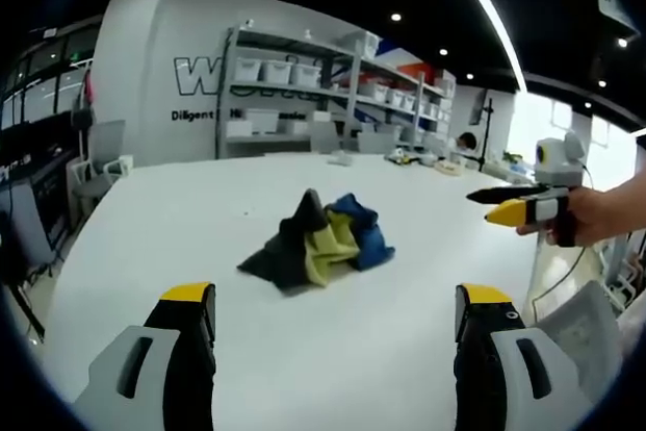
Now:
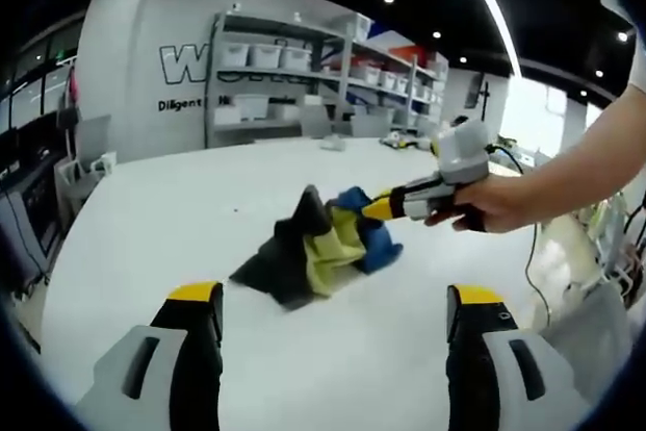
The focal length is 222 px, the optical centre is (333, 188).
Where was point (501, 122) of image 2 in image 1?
[508, 138]
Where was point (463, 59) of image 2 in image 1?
[470, 76]
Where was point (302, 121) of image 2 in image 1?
[311, 136]
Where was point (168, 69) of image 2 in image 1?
[181, 80]
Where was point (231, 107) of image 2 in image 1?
[242, 120]
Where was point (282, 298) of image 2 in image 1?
[283, 285]
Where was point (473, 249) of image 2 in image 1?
[464, 255]
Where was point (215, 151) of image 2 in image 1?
[226, 161]
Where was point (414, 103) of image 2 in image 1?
[421, 120]
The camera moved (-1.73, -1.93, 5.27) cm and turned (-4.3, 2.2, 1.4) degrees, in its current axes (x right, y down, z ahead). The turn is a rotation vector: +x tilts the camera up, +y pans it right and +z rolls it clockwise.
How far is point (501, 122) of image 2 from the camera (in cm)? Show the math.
Match in image 1: (508, 138)
Lens distortion: too large to triangulate
Estimated depth ~ 417.9 cm
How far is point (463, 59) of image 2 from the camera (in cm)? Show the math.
Match in image 1: (470, 76)
Lens distortion: too large to triangulate
Estimated depth ~ 430.6 cm
